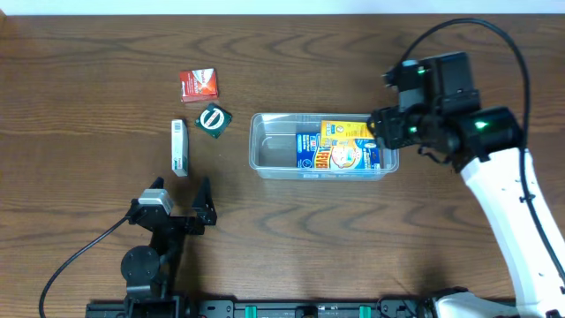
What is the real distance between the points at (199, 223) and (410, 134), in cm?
39.2
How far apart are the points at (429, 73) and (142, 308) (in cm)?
55.4
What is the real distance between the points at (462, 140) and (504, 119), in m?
0.06
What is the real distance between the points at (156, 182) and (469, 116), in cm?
53.9
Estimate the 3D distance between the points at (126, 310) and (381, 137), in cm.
49.4
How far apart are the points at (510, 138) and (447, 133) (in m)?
0.07
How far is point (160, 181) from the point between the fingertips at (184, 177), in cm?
4.8
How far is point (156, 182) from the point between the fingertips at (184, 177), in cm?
5.0
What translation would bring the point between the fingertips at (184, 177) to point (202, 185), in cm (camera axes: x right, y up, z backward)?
4.2, -1.3, 3.4
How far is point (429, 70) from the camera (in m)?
0.53
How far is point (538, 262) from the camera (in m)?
0.41
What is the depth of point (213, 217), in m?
0.72
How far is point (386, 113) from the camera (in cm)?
62.8
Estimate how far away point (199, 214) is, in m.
0.70
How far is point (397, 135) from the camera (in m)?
0.64
